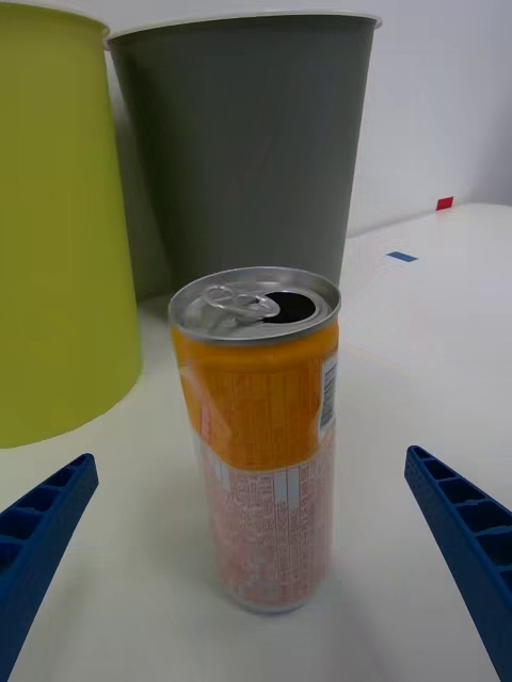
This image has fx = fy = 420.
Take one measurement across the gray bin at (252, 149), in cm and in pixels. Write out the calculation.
True span ~ 16.6 cm
Edge pixels: (141, 156), (357, 147)
Apparent span = sqrt((357 - 141)**2 + (156 - 147)**2) = 216 px
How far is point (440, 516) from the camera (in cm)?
12.3
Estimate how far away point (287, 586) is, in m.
0.16
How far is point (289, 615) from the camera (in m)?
0.17
